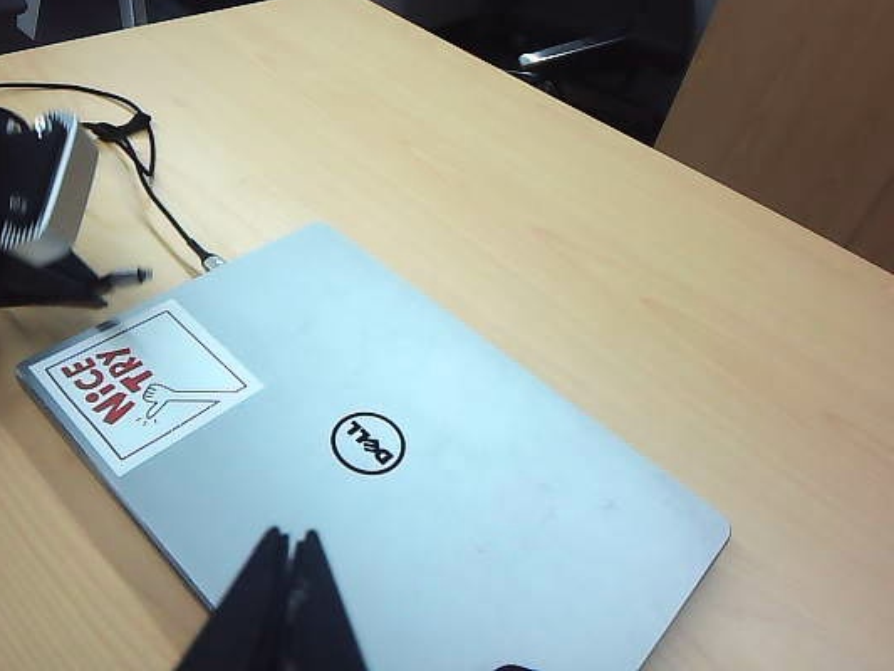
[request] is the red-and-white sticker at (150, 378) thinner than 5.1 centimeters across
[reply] Nope
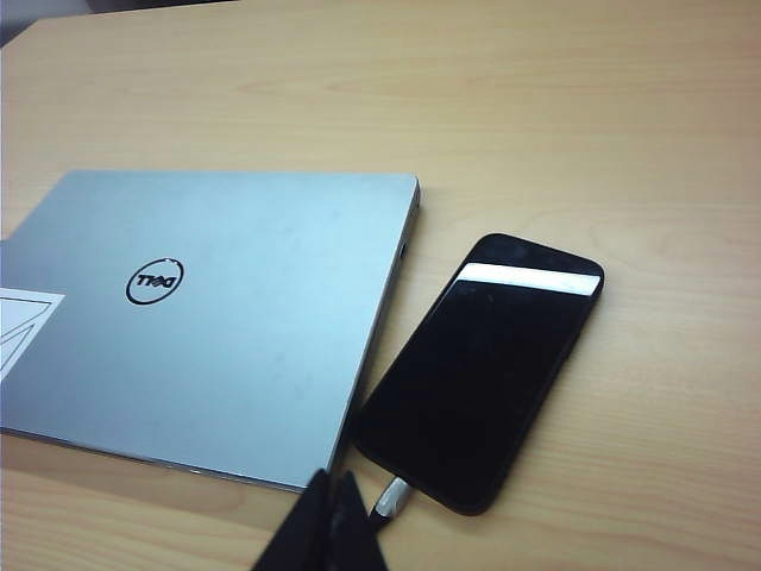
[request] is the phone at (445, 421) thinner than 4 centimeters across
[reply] Nope
